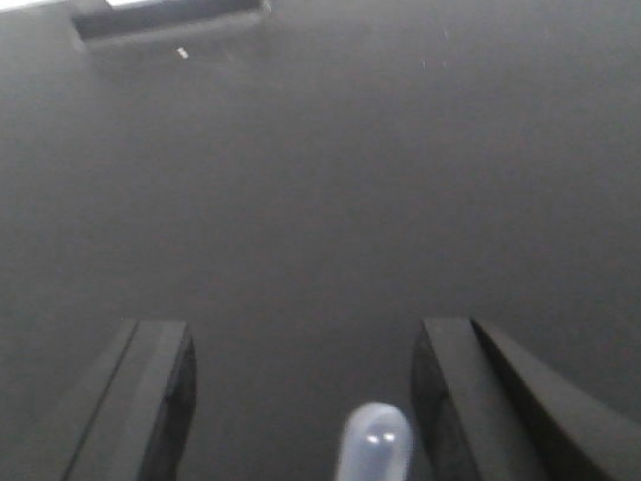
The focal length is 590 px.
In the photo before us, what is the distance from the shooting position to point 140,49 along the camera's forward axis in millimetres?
439

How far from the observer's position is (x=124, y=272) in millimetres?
298

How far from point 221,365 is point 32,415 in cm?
8.3

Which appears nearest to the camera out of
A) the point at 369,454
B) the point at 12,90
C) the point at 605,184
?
the point at 369,454

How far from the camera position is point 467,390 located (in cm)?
9.5

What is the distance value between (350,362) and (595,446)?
7.15 inches

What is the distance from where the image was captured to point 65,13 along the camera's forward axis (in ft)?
1.62

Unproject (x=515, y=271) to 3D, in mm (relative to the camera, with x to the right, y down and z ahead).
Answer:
(87, 14, 269)

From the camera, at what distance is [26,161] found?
1.208 ft

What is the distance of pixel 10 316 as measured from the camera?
0.29 m

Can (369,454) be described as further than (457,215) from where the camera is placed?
No

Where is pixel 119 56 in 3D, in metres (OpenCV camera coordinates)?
(-0.152, -0.139, 0.436)

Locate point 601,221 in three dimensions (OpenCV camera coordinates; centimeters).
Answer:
(13.1, -0.9, 28.1)

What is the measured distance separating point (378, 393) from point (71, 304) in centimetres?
15.7

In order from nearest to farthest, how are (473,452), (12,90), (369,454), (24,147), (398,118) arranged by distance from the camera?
(473,452) → (369,454) → (398,118) → (24,147) → (12,90)

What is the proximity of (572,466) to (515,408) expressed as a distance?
18 mm

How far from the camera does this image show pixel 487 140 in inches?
12.84

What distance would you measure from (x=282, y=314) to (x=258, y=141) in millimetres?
126

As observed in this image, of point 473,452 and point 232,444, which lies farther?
point 232,444

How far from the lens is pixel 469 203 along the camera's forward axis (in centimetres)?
29.9

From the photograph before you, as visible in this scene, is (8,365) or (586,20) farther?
(586,20)

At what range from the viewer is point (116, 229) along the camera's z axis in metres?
0.32

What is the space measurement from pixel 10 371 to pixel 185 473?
0.10 metres
